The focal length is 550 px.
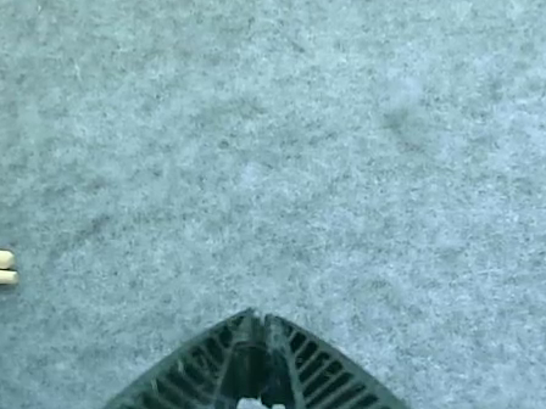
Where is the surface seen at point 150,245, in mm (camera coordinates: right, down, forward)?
(-40, 13, 182)

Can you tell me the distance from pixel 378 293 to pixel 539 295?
0.168 feet

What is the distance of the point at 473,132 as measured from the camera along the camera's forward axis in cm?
20.0

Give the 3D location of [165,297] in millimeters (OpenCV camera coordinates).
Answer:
(-34, 29, 174)

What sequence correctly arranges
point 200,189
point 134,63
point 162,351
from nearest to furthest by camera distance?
point 162,351 → point 200,189 → point 134,63

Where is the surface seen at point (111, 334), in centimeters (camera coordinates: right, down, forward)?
(-4.9, 4.0, 16.9)

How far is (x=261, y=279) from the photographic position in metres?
0.18

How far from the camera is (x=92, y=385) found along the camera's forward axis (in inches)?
6.40

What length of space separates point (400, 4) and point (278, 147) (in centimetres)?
8.8

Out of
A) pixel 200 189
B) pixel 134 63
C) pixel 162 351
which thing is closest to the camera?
pixel 162 351

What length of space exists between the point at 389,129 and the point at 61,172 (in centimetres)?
11.7

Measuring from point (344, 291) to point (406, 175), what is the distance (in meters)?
0.05

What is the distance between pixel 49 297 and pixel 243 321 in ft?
0.28

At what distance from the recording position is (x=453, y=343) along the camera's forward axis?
16.5cm

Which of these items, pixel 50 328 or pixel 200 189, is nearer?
pixel 50 328

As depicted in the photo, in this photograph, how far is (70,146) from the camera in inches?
7.90

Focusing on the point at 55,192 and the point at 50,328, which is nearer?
the point at 50,328

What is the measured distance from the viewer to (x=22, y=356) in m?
0.17

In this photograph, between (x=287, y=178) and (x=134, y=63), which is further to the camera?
(x=134, y=63)

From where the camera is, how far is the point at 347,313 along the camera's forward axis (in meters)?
0.17

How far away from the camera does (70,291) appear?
176 mm

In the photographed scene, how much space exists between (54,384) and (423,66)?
6.72 inches

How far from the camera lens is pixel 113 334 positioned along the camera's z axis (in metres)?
0.17
